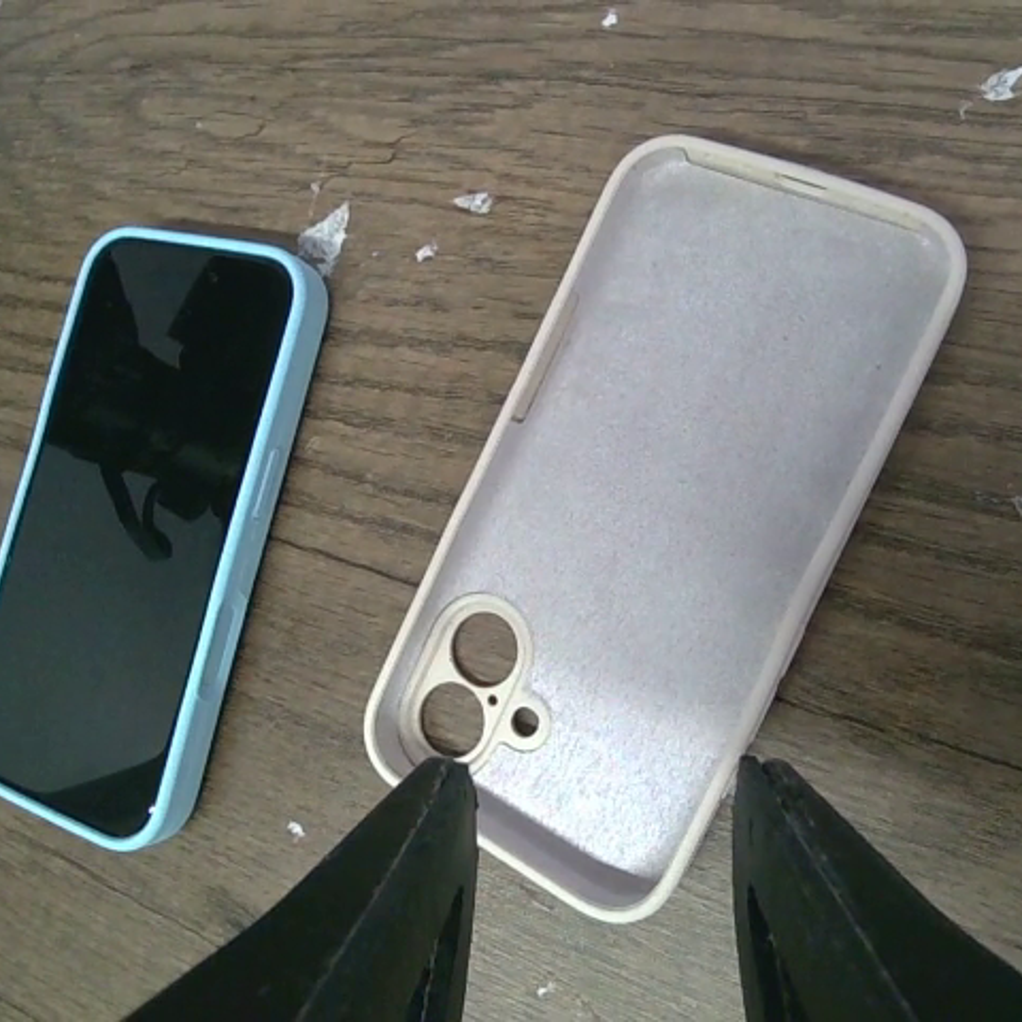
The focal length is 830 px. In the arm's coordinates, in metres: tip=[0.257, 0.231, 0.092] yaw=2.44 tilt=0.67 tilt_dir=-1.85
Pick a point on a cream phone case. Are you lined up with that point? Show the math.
Cream phone case: at (744, 328)
Where the gripper would land if lowered straight down: (720, 742)
Offset right in the image ≈ 0.007 m
Offset up in the image ≈ 0.086 m
Image right, in the arm's axes = (cos(yaw), sin(yaw)) = (cos(2.44), sin(2.44)) = (-0.764, 0.645)
Image up, in the arm's axes = (-sin(yaw), cos(yaw)) = (-0.645, -0.764)
Move = offset right * image right + offset up * image up = 0.007 * (-0.764, 0.645) + 0.086 * (-0.645, -0.764) = (-0.061, -0.061) m
New position = tip + move = (0.257, 0.231) + (-0.061, -0.061) = (0.196, 0.170) m
Length of the move = sqrt((-0.061)^2 + (-0.061)^2) = 0.086 m
Lined up (within 0.02 m)? 0.086 >= 0.02, so no
